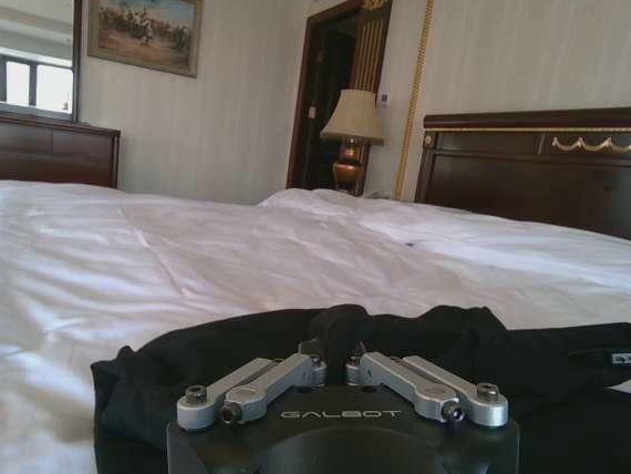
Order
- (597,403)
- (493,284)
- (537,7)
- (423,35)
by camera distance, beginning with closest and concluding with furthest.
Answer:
(597,403) < (493,284) < (537,7) < (423,35)

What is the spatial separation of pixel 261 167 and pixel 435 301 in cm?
343.0

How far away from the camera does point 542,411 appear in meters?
0.389

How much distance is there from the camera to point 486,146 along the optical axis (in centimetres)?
231.7

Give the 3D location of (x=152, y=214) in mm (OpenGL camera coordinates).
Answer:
(-430, 60, -1139)

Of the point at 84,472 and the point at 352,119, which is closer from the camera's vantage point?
the point at 84,472

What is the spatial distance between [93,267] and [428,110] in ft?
8.019

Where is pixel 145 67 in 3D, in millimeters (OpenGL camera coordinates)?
(-1314, 1315, -3361)

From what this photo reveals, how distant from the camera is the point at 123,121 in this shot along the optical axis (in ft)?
11.023

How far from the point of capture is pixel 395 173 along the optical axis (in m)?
2.914

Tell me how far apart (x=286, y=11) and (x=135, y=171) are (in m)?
1.920

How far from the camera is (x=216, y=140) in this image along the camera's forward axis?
3771mm

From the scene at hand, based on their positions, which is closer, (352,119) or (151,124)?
(352,119)

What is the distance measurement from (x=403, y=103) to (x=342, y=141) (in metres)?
0.466

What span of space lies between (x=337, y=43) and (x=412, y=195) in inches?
74.40

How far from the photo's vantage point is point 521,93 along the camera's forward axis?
86.35 inches

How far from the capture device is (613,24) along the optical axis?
186.2 centimetres

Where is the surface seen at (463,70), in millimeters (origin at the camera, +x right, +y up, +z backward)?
(835, 942, -2504)

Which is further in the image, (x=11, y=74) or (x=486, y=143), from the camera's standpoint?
(x=11, y=74)

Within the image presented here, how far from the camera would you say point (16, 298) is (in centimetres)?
50.4

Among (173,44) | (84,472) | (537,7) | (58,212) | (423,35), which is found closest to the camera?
(84,472)

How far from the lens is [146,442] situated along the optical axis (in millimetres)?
262

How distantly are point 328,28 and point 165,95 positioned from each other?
1.536 meters
